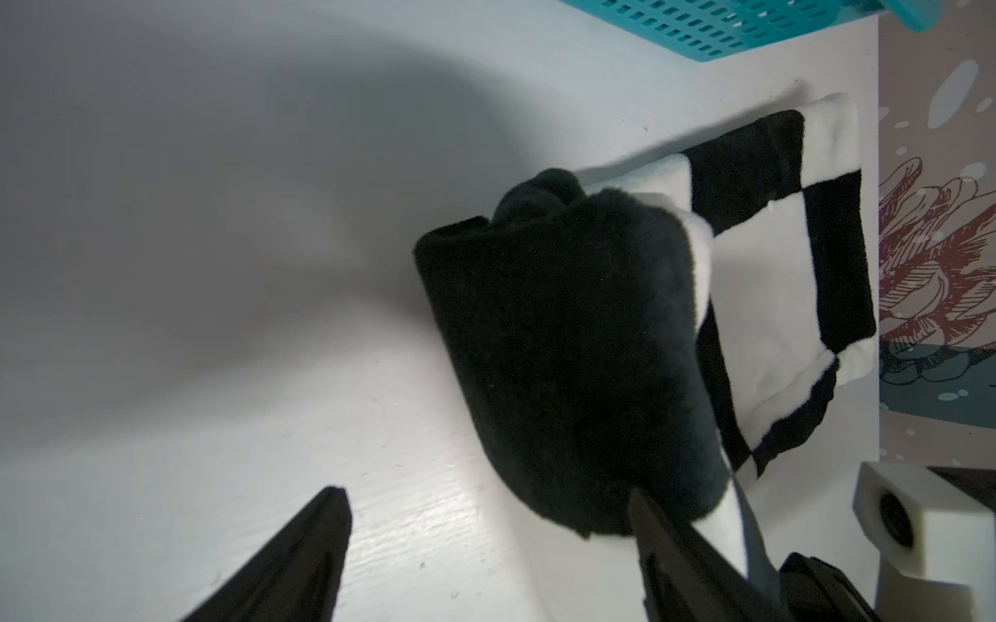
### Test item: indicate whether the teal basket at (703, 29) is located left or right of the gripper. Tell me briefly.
The teal basket? right.

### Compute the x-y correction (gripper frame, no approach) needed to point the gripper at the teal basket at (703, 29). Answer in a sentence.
Move 12.5 cm to the right and 13.2 cm up.

